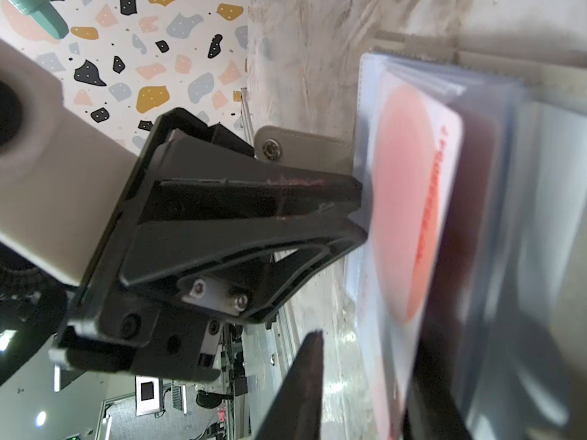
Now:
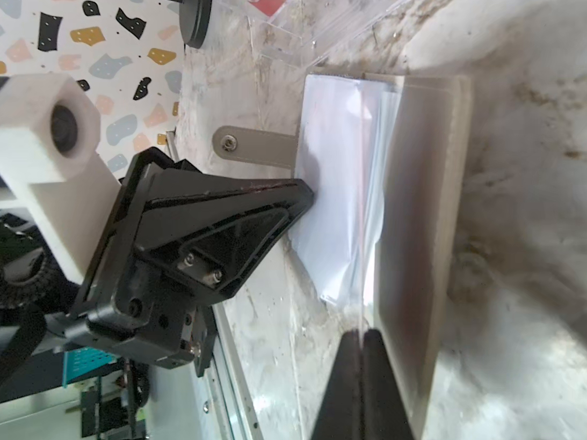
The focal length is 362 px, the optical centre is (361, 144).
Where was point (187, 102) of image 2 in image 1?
[252, 56]
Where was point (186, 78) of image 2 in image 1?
[251, 31]
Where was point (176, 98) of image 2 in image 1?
[245, 54]
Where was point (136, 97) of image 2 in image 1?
[210, 55]
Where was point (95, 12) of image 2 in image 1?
out of view
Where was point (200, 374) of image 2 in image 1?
[268, 327]
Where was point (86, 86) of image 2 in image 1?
[165, 46]
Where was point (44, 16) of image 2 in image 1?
out of view
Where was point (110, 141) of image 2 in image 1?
[192, 100]
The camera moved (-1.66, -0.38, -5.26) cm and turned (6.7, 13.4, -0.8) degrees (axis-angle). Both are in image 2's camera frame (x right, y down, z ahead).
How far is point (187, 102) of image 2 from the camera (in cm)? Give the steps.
Same point in image 1: (252, 56)
Lens distortion: small, but non-square pixels can throw off triangulation
Depth ≈ 53.4 cm
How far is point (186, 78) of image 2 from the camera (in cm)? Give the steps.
Same point in image 1: (251, 31)
Lens distortion: small, but non-square pixels can throw off triangulation
Depth ≈ 54.0 cm
